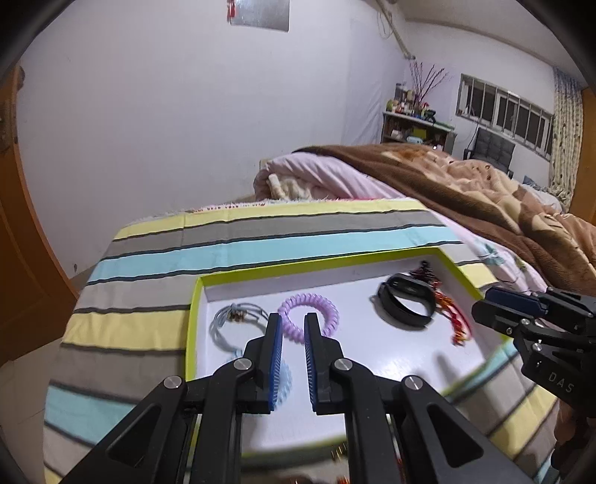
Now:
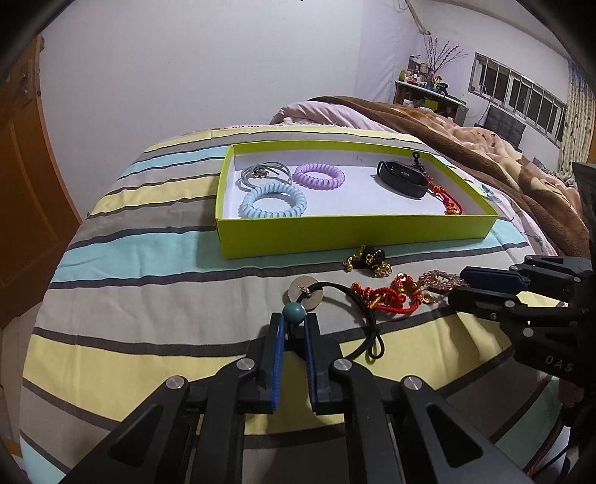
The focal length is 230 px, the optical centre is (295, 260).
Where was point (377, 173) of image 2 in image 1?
[377, 294]
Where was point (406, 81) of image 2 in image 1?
[394, 111]
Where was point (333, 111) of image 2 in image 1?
[322, 167]
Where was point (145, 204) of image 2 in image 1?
[115, 348]
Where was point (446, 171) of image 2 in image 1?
[453, 270]
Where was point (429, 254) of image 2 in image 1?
hidden
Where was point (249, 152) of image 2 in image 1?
[222, 283]
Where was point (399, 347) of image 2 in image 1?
out of view
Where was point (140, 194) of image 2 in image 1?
[109, 326]
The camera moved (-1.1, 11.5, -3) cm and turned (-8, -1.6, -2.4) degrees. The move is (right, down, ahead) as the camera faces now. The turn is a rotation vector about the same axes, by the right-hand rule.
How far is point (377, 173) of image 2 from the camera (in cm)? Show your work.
Match in image 1: (377, 294)
Lens distortion: too large to triangulate
Depth ≈ 25.7 cm
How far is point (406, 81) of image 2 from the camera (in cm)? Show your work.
Match in image 1: (394, 111)
Lens distortion: too large to triangulate
Depth ≈ 161.6 cm
